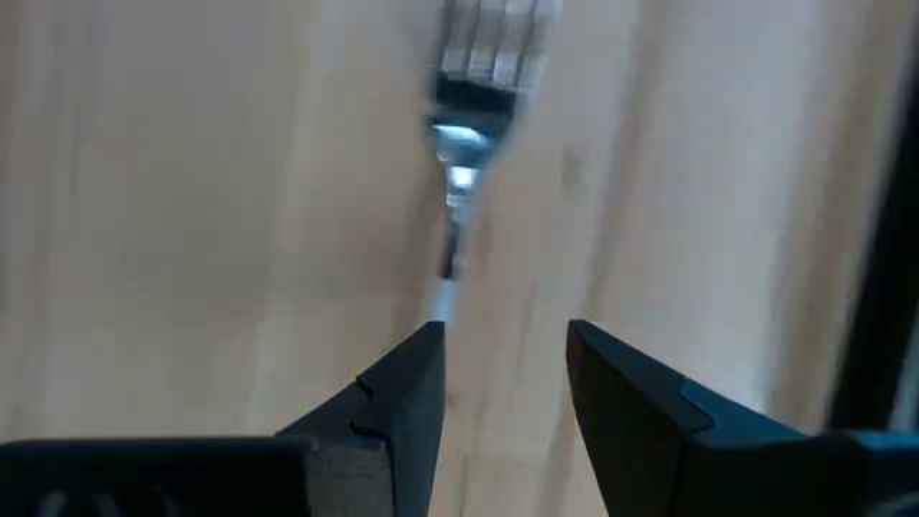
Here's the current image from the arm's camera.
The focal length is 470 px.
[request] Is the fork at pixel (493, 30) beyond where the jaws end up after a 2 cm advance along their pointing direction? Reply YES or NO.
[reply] YES
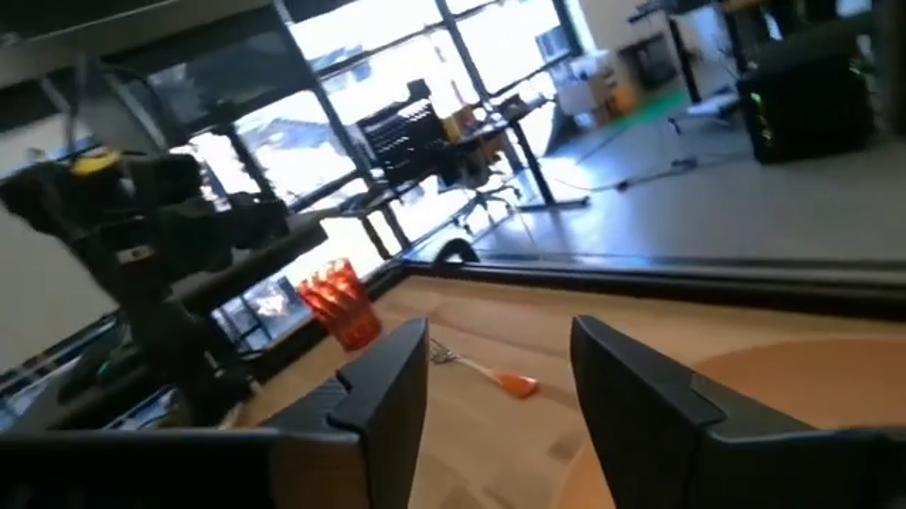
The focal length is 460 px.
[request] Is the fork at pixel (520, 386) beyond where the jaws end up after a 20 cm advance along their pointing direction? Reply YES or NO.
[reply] YES
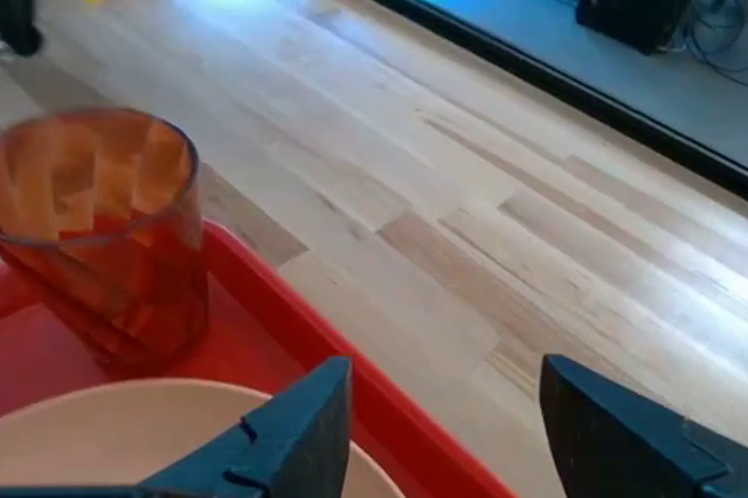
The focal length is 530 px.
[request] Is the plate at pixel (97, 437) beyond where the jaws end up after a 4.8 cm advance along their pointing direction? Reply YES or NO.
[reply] YES
